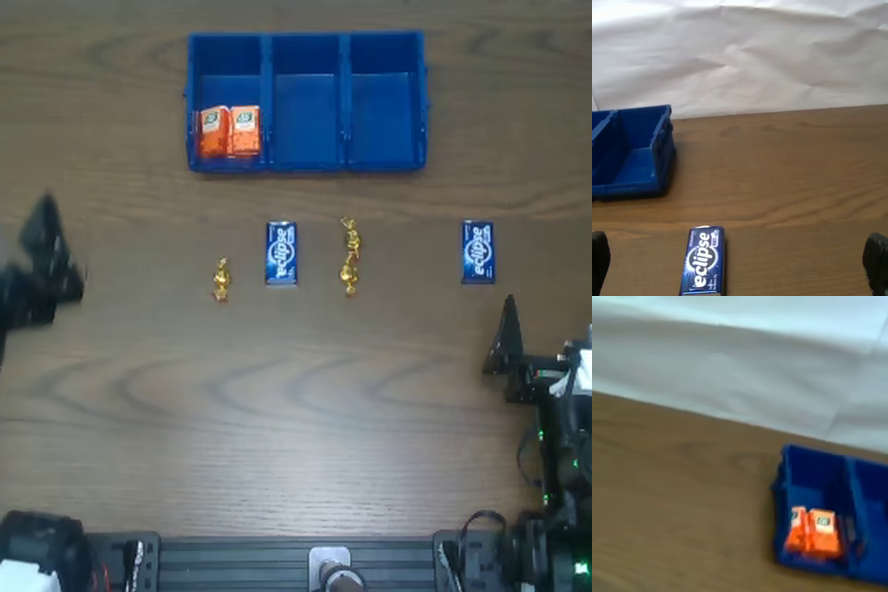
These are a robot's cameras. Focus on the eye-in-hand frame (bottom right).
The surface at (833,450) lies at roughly 68.8 centimetres from the camera.
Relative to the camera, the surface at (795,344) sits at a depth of 56.5 centimetres.
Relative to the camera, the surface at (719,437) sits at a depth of 64.7 centimetres.
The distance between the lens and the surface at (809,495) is 58.5 centimetres.
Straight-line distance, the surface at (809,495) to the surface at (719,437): 18.5 centimetres.
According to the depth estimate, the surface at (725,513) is 52.9 centimetres from the camera.
